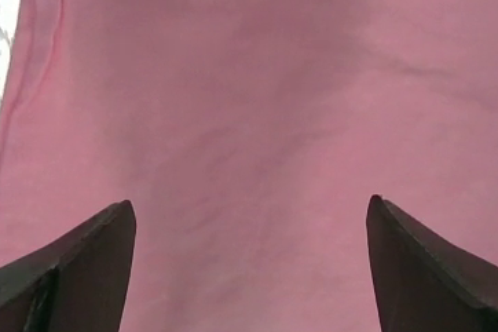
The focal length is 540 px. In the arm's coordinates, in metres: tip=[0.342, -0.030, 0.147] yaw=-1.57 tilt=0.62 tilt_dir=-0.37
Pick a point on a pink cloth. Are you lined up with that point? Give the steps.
Pink cloth: at (293, 15)
Spot straight below the gripper: (183, 106)
Gap right in the image ~ 0.057 m
Gap up in the image ~ 0.043 m
Image right, in the arm's axes = (cos(yaw), sin(yaw)) = (cos(-1.57), sin(-1.57)) = (0.001, -1.000)
Image up, in the arm's axes = (-sin(yaw), cos(yaw)) = (1.000, 0.001)
Move = gap right * image right + gap up * image up = 0.057 * (0.001, -1.000) + 0.043 * (1.000, 0.001) = (0.043, -0.057) m
New position = tip + move = (0.342, -0.030) + (0.043, -0.057) = (0.385, -0.087) m
Distance to move = sqrt(0.043**2 + (-0.057)**2) = 0.071 m
Lined up (within 0.02 m)? 0.071 >= 0.02, so no
